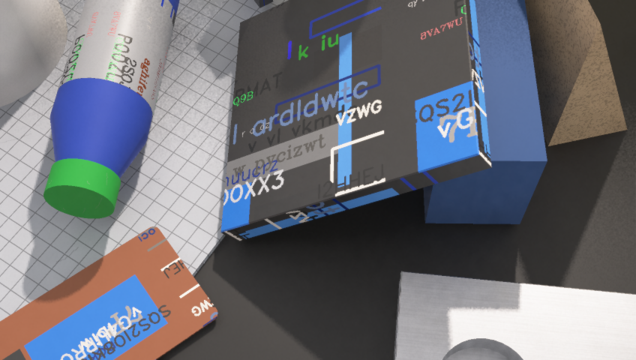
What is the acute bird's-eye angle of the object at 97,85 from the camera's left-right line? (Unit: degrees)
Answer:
85
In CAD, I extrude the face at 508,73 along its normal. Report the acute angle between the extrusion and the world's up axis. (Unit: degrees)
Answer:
0
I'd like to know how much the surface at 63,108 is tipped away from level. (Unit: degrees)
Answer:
36
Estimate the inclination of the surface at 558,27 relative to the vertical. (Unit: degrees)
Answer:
0
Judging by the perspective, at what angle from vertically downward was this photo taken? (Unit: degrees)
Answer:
30
